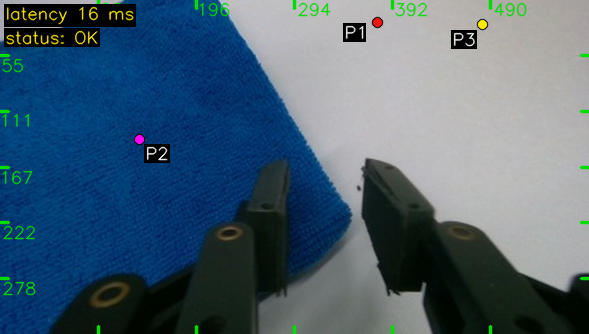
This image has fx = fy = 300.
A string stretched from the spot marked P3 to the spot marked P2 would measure 7.8 in.
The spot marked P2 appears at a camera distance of 4.7 in.
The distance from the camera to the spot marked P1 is 7.0 in.
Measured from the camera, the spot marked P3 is 7.0 in away.
